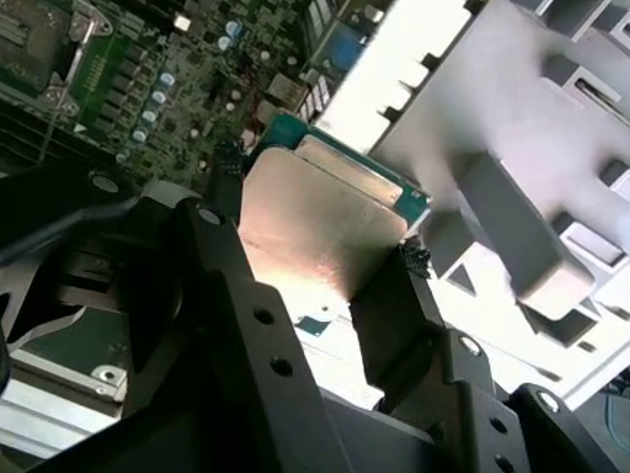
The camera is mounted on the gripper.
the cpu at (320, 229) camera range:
14.4 cm
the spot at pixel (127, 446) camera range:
6.3 cm
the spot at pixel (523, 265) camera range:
30.1 cm
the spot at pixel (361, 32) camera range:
23.6 cm
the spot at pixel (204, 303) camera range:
8.8 cm
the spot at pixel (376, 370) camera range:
13.4 cm
